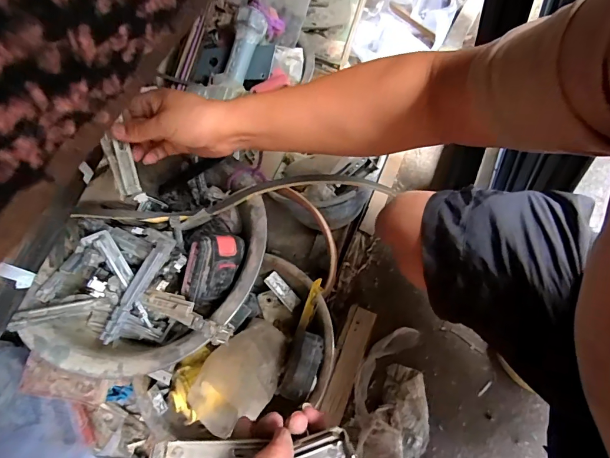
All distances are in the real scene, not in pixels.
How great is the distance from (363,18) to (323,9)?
0.967ft

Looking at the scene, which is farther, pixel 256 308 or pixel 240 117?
pixel 256 308

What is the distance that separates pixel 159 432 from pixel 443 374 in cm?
55.8

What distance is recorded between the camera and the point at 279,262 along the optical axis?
76.4 centimetres

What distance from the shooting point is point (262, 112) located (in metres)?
0.426

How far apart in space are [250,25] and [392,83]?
1.026ft

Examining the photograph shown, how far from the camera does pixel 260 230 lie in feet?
1.780

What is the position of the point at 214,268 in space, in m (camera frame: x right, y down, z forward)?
(-0.125, 0.055, 0.510)

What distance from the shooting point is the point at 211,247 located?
50.7cm

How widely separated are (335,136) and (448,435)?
653 millimetres

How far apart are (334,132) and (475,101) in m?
0.149

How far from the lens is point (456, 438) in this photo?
0.735 meters

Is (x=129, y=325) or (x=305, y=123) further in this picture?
(x=129, y=325)

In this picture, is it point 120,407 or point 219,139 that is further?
point 120,407

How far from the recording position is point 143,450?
2.361ft

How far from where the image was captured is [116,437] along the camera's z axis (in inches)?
28.08

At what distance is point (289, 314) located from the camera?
2.540 ft

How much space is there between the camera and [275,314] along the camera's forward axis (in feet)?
2.539

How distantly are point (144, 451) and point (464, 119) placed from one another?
0.795 metres

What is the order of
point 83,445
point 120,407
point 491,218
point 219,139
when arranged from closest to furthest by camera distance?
point 219,139, point 491,218, point 83,445, point 120,407

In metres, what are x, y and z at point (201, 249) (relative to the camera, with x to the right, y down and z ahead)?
(-0.140, 0.028, 0.502)

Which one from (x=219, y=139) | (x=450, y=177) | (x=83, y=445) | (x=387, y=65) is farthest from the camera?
(x=450, y=177)

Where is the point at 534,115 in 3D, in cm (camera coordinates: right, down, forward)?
(17.9, -8.9, 28.7)
